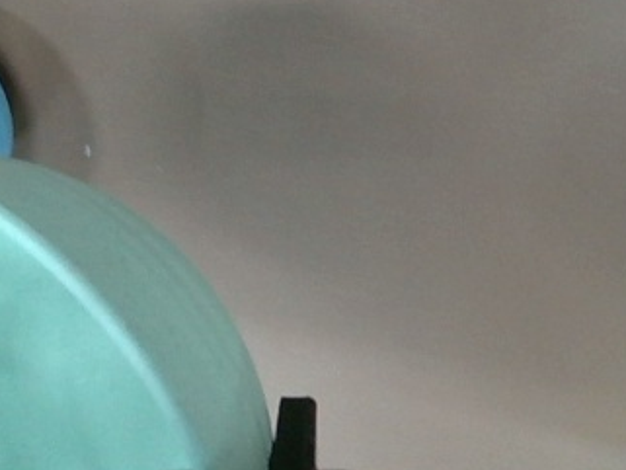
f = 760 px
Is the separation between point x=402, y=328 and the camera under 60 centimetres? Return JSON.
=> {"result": true}
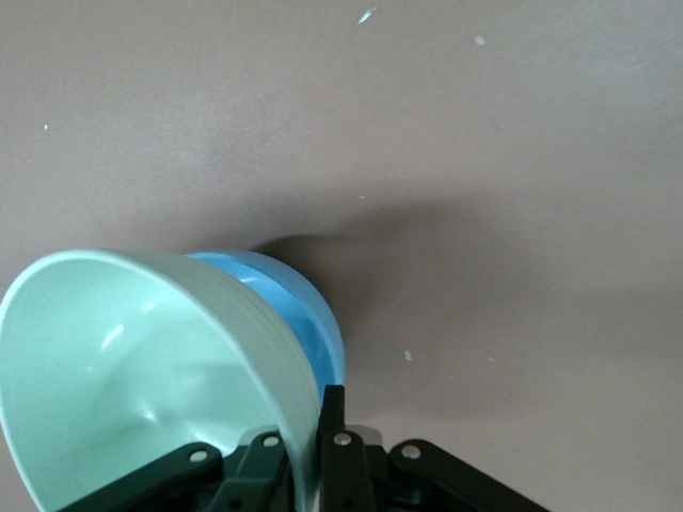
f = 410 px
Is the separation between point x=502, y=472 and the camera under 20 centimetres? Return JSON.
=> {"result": false}
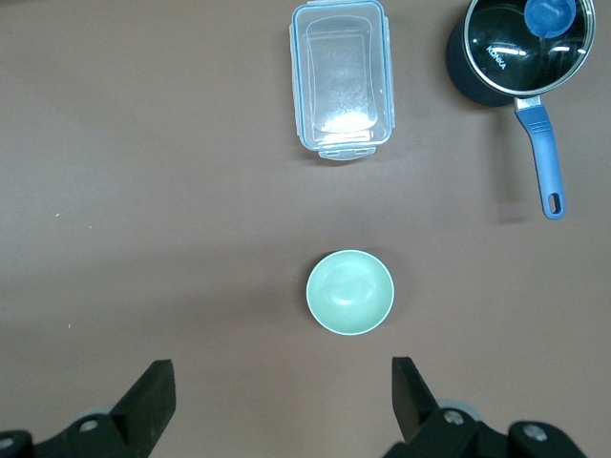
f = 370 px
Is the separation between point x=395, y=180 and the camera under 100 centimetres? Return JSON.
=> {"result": true}
